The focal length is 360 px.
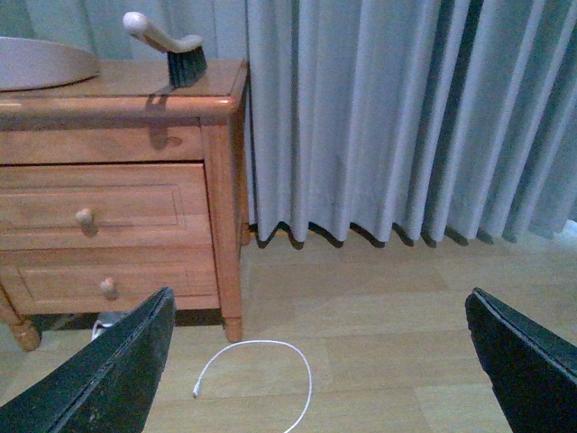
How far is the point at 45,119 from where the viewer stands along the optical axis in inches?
18.94

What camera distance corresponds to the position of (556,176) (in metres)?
0.877

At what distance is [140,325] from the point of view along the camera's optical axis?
0.082m

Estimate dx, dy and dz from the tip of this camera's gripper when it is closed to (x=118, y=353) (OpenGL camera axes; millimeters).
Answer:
(-43, -5, 27)

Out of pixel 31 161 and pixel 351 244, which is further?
pixel 351 244

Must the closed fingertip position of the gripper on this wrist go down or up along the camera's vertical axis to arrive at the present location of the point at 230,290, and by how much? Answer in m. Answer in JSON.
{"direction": "down", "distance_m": 0.105}

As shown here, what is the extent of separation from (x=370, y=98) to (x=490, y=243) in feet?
2.001

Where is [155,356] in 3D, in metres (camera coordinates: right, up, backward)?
(-0.033, -0.034, -0.089)

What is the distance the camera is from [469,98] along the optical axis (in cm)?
80.9

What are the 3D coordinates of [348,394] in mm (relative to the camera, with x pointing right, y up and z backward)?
(115, -330, -676)

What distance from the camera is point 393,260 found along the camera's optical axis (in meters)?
1.032

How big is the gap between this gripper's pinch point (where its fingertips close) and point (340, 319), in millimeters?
789

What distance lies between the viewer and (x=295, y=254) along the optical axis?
104.9 centimetres

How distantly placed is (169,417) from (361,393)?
1.153 feet

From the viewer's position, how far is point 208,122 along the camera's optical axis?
489mm

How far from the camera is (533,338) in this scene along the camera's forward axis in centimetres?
7.8

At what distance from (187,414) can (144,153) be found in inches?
17.80

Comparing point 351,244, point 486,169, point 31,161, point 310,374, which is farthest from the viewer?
point 351,244

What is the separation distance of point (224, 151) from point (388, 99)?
1.589 feet

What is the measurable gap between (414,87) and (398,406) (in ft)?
2.169

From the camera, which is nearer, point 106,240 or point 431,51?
point 106,240

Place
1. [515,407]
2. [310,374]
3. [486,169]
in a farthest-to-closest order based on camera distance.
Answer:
[486,169] → [310,374] → [515,407]

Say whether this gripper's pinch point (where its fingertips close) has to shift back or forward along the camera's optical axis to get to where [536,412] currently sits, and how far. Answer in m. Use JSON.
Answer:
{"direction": "back", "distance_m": 0.024}

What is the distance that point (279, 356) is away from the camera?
73.8 centimetres

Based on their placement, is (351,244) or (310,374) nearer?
(310,374)

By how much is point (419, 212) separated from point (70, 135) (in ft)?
2.551

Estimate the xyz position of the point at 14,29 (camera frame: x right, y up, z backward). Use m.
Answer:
(-0.541, 0.378, -0.706)
